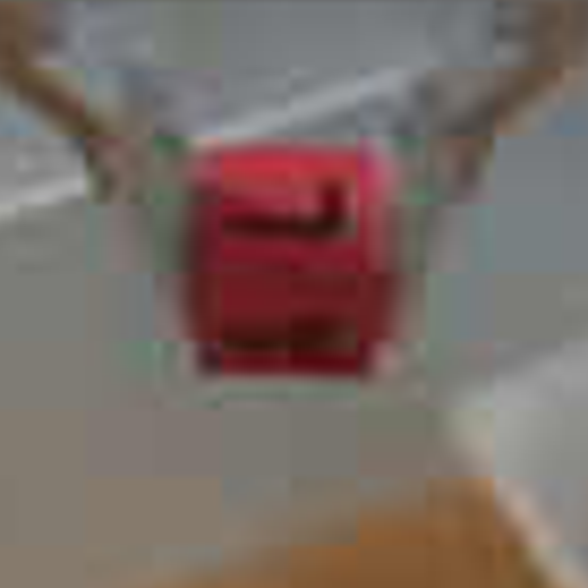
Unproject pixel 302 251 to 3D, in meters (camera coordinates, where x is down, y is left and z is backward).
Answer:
(-0.009, -0.002, -0.179)

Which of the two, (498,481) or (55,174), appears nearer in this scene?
(55,174)

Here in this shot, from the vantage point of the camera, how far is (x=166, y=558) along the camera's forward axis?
488mm

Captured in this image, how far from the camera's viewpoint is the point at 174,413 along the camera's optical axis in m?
0.427

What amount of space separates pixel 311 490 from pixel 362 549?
6.4 cm

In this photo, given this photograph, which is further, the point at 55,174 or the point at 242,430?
the point at 242,430

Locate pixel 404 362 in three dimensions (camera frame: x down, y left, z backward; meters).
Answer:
(0.035, -0.056, -0.453)

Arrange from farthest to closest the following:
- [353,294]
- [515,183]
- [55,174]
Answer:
[515,183]
[55,174]
[353,294]

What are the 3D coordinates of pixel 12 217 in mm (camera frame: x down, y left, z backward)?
(-29, 107, -346)

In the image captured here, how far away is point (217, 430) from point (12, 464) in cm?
9.5

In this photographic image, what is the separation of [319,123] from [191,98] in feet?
0.175

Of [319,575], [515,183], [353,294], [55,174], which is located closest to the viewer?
[353,294]

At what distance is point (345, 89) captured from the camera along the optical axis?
1.217ft

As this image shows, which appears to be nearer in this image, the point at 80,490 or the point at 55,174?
the point at 55,174

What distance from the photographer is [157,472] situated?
44.7 centimetres

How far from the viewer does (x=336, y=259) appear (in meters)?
0.178

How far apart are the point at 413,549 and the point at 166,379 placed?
8.00 inches

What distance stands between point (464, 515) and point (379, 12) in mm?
305

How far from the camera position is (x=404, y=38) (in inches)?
14.78

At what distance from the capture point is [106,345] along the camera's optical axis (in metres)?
0.392

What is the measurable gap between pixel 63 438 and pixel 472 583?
248 mm

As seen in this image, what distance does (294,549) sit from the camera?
52.9 cm

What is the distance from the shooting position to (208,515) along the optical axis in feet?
1.570
